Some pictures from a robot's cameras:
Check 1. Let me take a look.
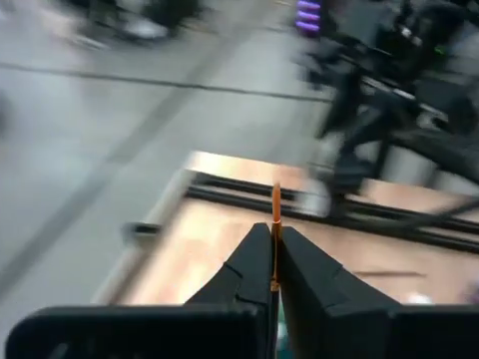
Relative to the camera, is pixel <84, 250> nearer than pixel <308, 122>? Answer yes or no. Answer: Yes
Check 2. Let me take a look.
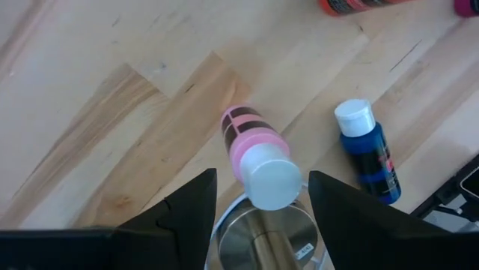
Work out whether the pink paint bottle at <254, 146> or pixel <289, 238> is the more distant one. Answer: Pixel <289, 238> lies farther out.
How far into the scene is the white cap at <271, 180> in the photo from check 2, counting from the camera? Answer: Roughly 0.11 meters from the viewpoint.
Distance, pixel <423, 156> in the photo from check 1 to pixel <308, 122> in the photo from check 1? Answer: About 1.92 meters.
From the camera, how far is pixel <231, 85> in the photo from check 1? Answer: Close to 3.26 meters.
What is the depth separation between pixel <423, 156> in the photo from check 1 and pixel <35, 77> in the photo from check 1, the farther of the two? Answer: Something like 2.76 meters.
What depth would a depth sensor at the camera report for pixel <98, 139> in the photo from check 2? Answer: I'd estimate 0.19 meters.
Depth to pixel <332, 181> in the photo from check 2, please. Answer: 0.09 meters.
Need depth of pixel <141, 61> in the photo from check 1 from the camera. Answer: The depth is 3.85 meters.
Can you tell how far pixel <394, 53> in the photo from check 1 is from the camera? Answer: Approximately 0.33 meters.
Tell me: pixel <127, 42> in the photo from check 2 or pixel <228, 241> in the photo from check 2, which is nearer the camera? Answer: Pixel <127, 42> in the photo from check 2 is nearer the lens.
